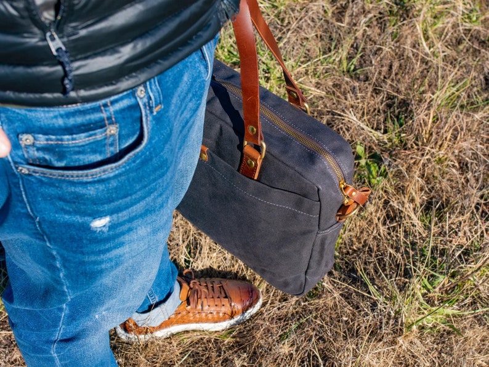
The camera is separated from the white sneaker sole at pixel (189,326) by 154.5cm.
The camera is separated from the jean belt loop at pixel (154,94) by 89.8cm.
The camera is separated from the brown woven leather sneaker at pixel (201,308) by 152.4cm.
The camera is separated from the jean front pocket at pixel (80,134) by 86.4cm.
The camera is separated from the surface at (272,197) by 133.0cm.
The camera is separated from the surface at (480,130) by 182.1cm.
